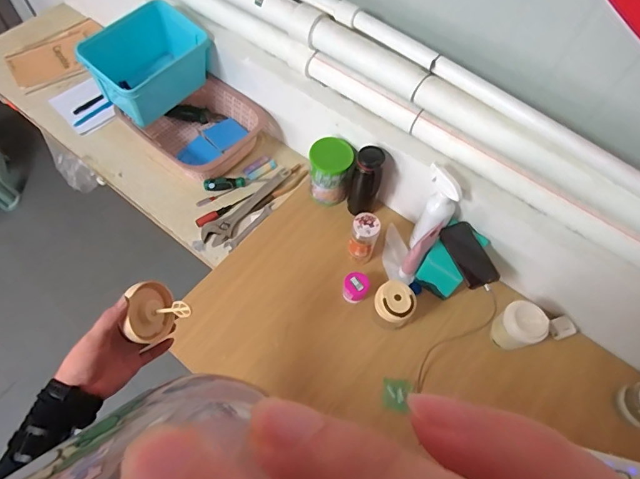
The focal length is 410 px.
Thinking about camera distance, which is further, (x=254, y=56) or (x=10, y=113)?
(x=10, y=113)

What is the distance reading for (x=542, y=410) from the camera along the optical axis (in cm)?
86.2

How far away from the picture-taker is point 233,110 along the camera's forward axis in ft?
3.879

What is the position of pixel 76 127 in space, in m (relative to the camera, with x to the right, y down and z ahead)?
(-0.712, -0.329, 1.197)

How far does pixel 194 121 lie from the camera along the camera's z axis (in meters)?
1.218

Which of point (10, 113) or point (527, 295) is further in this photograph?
point (10, 113)

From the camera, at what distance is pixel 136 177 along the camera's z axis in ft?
3.759

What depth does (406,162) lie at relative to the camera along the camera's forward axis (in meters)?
0.914

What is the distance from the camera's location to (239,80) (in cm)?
110.5

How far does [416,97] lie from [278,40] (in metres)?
0.384

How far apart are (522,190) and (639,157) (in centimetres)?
20.3

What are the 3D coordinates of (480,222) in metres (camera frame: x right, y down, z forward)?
(0.338, -0.037, 0.881)

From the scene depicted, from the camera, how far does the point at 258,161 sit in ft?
3.738

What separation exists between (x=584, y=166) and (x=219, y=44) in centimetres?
86.5

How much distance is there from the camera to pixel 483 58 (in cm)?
79.4

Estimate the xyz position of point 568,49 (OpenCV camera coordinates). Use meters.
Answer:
(0.432, -0.332, 0.725)

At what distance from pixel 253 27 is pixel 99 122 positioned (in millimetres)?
547

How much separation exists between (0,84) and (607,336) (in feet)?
5.896

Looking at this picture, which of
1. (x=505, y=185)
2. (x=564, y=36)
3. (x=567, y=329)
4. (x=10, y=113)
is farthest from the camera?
(x=10, y=113)

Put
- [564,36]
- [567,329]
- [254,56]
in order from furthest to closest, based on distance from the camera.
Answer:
[254,56] > [567,329] > [564,36]

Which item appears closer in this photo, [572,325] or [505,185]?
[505,185]

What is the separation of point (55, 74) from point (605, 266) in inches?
63.68

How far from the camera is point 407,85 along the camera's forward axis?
81.7cm
